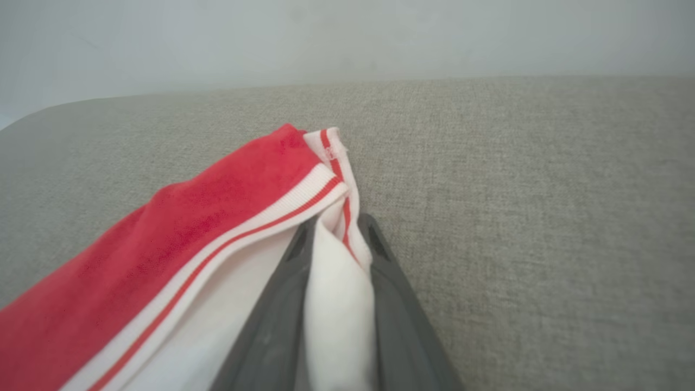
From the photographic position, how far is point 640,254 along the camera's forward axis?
3.85 inches

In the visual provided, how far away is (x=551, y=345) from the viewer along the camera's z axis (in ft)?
0.277

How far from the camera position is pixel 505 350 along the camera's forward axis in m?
0.085

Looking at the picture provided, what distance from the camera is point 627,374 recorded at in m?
0.074

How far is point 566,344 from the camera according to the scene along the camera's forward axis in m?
0.083
